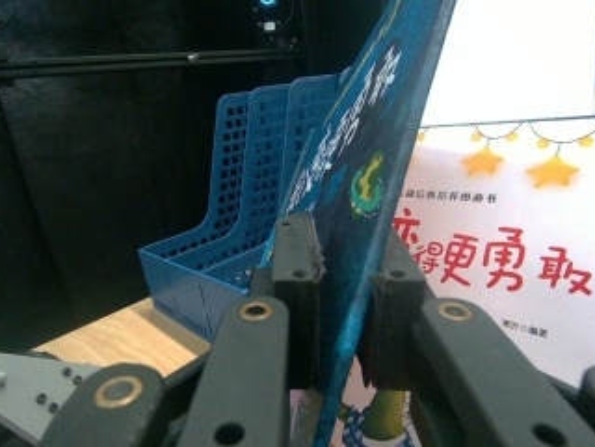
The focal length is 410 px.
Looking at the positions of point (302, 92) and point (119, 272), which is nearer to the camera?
point (302, 92)

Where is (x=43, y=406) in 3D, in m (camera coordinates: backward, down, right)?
(-0.192, 0.088, -0.122)

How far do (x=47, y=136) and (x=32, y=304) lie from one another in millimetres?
478

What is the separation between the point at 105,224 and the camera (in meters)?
1.254

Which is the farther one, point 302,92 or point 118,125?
point 118,125

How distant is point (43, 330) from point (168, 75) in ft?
2.836

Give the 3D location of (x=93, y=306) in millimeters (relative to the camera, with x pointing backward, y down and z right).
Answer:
(-1268, 261, -642)

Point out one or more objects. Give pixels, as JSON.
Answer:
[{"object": "rack", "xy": [229, 231]}, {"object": "book", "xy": [369, 176]}]

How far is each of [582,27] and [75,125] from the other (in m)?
1.695

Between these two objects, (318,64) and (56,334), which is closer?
(56,334)

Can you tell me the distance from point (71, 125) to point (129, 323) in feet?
2.791

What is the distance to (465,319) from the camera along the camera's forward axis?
2.82 inches

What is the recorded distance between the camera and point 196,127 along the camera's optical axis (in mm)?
1386

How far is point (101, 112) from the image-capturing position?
3.949 ft

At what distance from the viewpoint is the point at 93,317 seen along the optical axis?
1.271 m

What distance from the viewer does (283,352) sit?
63 mm

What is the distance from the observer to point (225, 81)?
1.421m

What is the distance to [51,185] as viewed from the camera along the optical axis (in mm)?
1148
